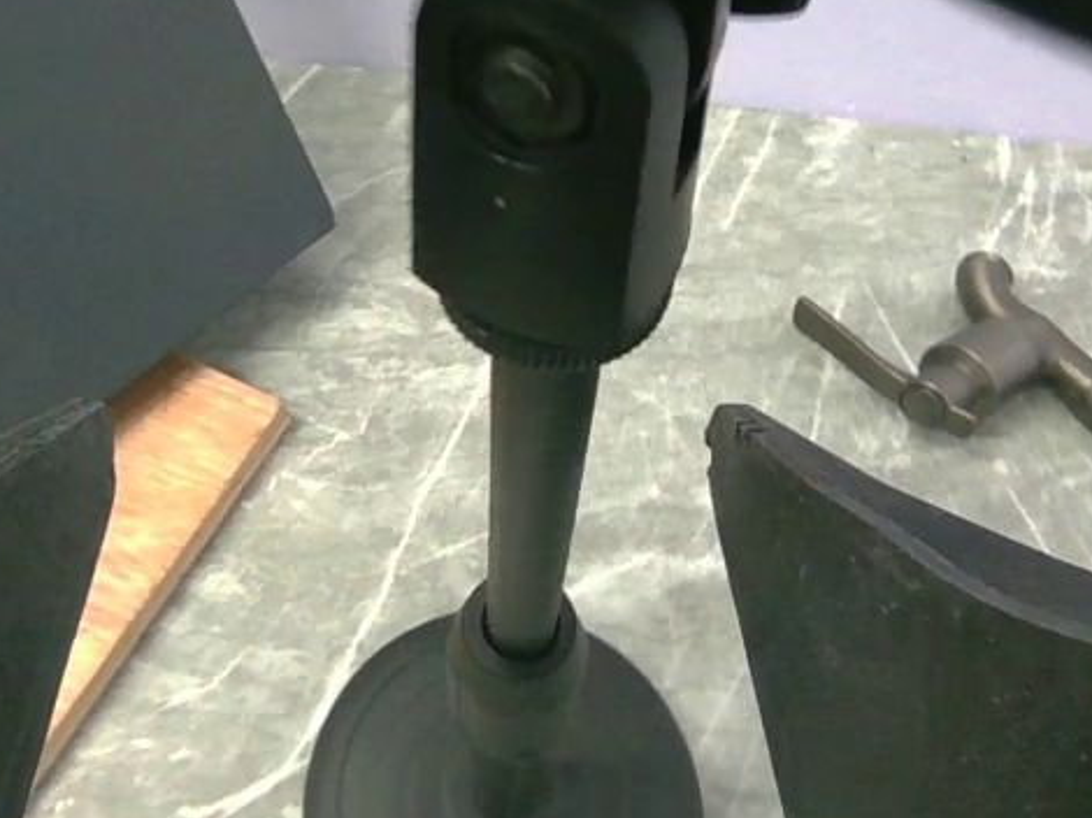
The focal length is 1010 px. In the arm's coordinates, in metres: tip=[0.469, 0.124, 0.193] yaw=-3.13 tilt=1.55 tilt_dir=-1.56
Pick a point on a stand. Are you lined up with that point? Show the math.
Stand: at (556, 166)
Where the gripper would land, going straight down: (446, 746)
Offset right in the image: about 0.017 m
Offset up in the image: about -0.026 m (measured parallel to the ground, though from here the point appears above the landing spot)
Image right, in the arm's axes = (cos(yaw), sin(yaw)) = (cos(-3.13), sin(-3.13)) = (-1.000, -0.012)
Image up, in the arm's axes = (-sin(yaw), cos(yaw)) = (0.012, -1.000)
Move = offset right * image right + offset up * image up = 0.017 * (-1.000, -0.012) + (-0.026) * (0.012, -1.000) = (-0.017, 0.026) m
New position = tip + move = (0.469, 0.124) + (-0.017, 0.026) = (0.452, 0.150) m
Distance to move = sqrt((-0.017)^2 + 0.026^2) = 0.031 m
Lined up (within 0.02 m)? 0.031 >= 0.02, so no
